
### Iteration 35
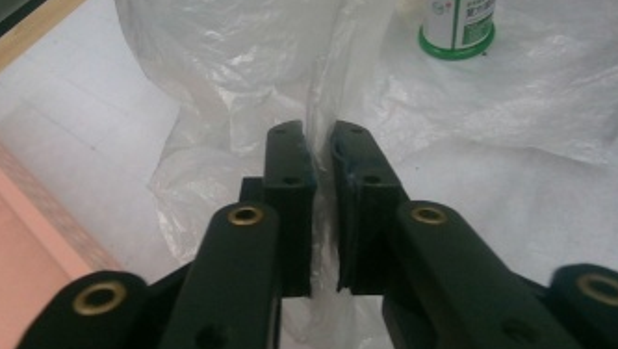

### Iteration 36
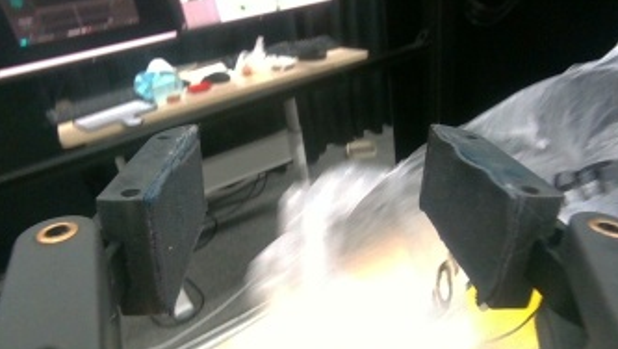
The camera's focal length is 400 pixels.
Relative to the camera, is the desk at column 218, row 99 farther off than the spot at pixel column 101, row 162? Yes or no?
yes
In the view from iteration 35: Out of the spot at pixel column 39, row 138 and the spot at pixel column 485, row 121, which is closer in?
spot at pixel column 485, row 121
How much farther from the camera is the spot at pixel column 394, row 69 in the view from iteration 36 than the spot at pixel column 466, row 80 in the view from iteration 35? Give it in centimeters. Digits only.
114.7
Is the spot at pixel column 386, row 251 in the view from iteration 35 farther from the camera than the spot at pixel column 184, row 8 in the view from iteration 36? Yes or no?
no
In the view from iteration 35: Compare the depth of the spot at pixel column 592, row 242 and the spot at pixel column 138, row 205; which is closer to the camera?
spot at pixel column 592, row 242
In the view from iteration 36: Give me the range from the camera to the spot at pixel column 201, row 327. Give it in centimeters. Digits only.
139.0
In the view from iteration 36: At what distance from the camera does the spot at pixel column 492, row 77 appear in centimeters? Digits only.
137.0
